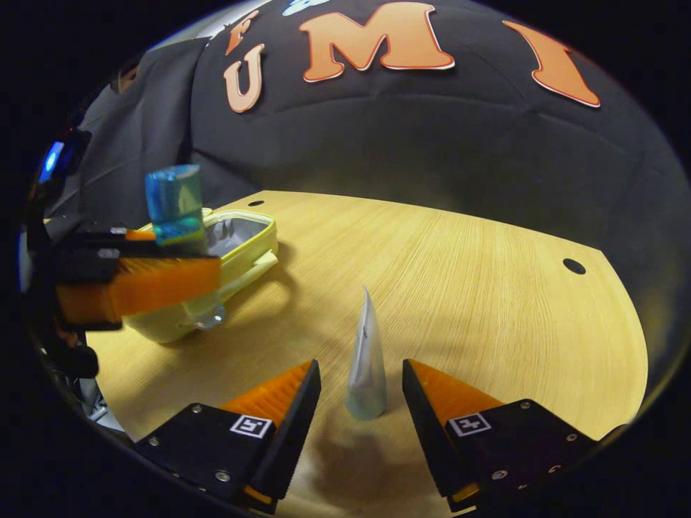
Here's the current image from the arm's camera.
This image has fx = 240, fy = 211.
> what depth is the bench at [471, 288] at
From the lens, the bench at [471, 288] is about 0.279 m away.
> Judging from the image, how far is the bench at [471, 288] from the surface at [507, 333]?
The straight-line distance between the bench at [471, 288] and the surface at [507, 333] is 0.092 m.
> Please identify which of the surface at [387, 319] and the surface at [355, 283] is nearest the camera.
From the camera's viewpoint, the closer of the surface at [387, 319] and the surface at [355, 283] is the surface at [387, 319].
